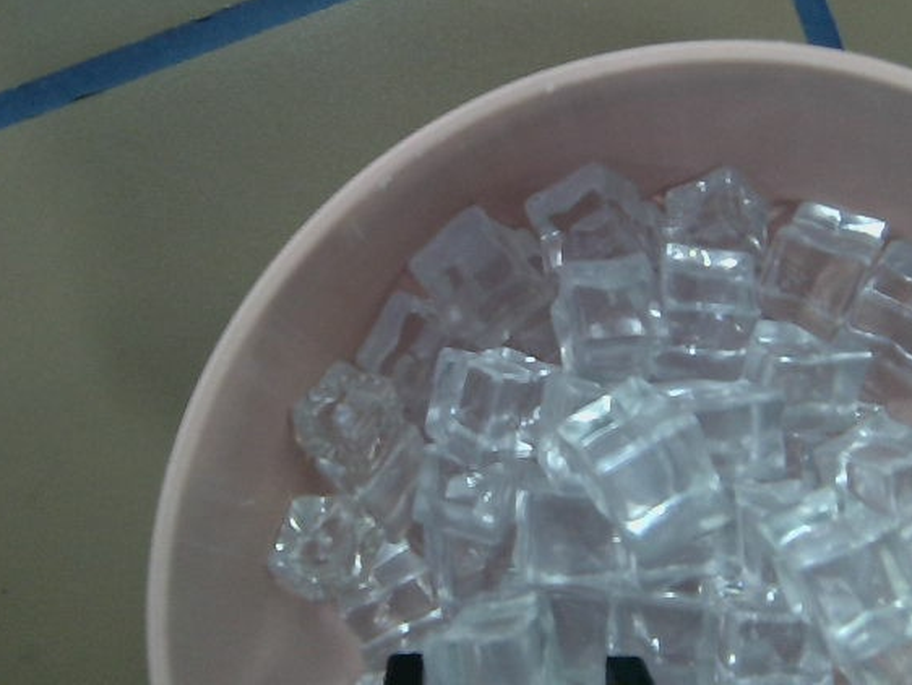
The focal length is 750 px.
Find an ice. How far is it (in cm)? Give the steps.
Pixel: (823, 254)
Edge pixels: (788, 320), (843, 209)
Apparent span = sqrt((843 - 788)**2 + (320 - 209)**2) = 124 px
Physical span ~ 2.8 cm
Distance = focal length * physical span / apparent span = 750 * 2.8 / 124 = 16.9 cm
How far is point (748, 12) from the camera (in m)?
0.22
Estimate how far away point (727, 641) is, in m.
0.17
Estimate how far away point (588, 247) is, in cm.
17.4
